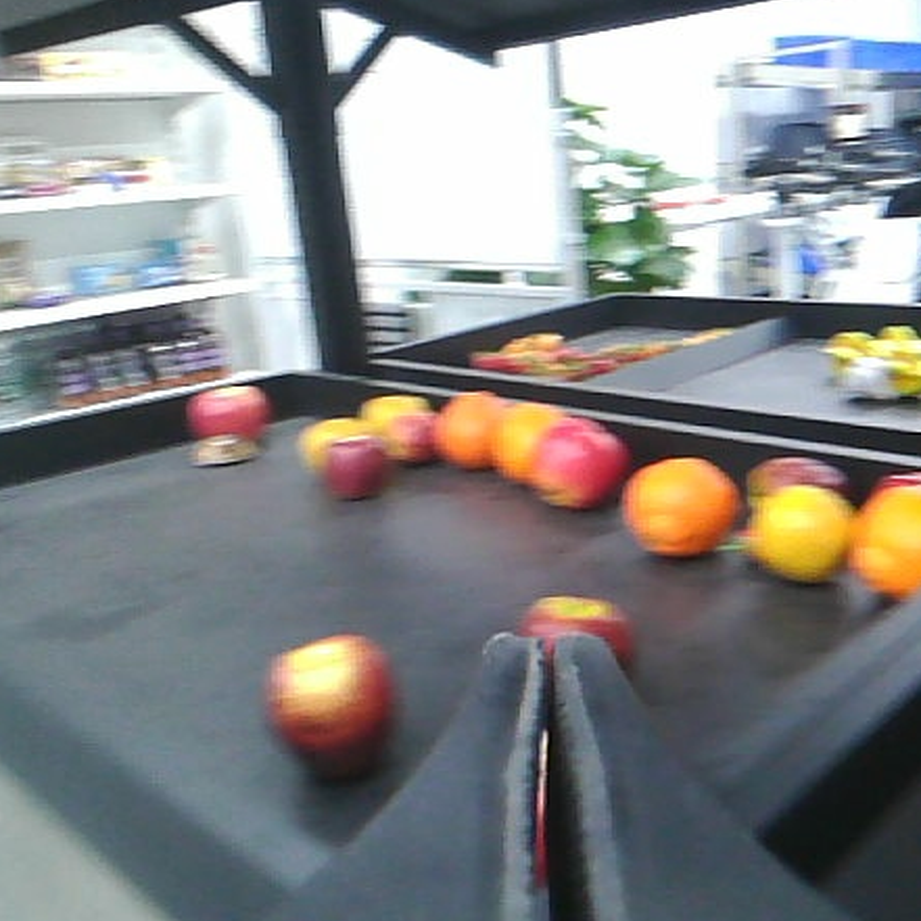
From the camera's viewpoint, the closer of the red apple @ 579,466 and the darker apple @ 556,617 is the darker apple.
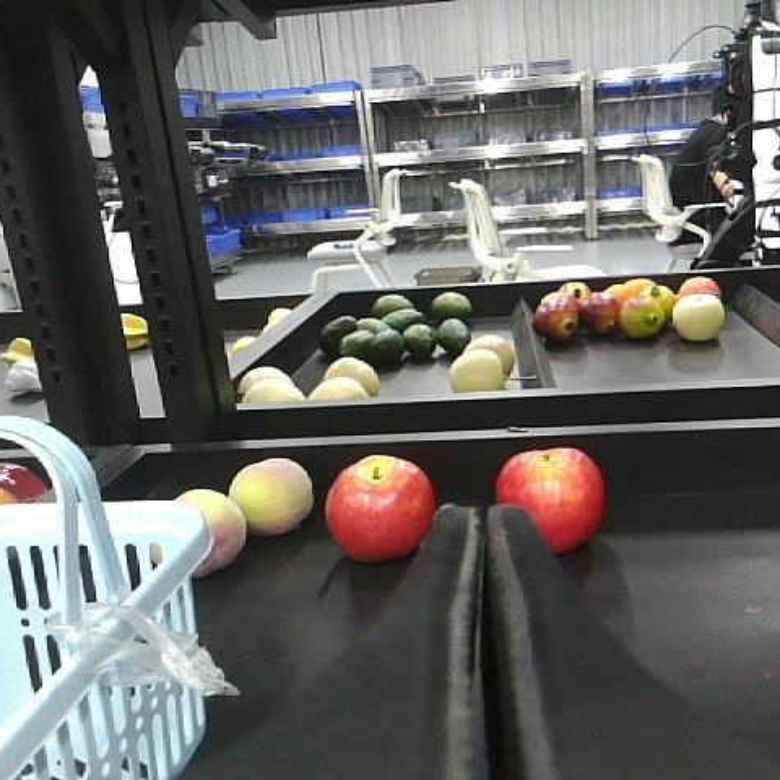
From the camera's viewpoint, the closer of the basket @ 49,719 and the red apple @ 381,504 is the basket.
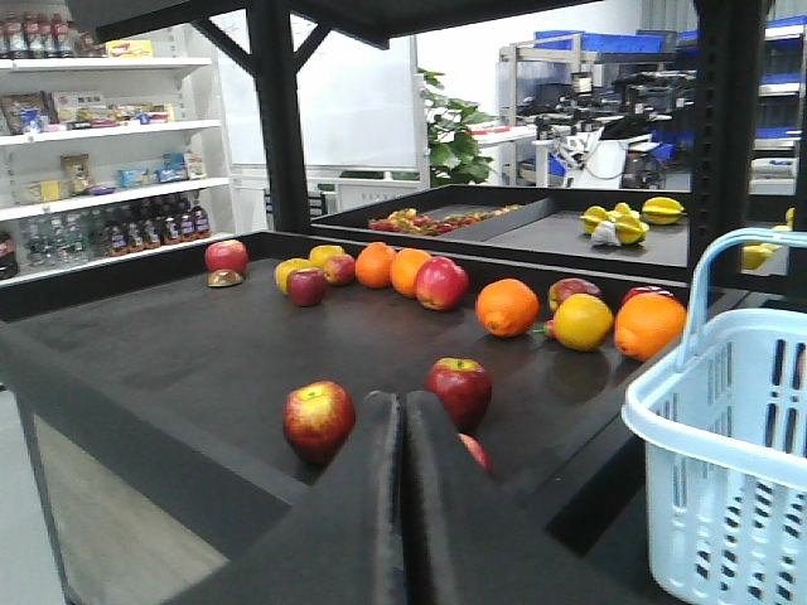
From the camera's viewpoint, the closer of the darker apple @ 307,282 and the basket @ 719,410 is the basket.
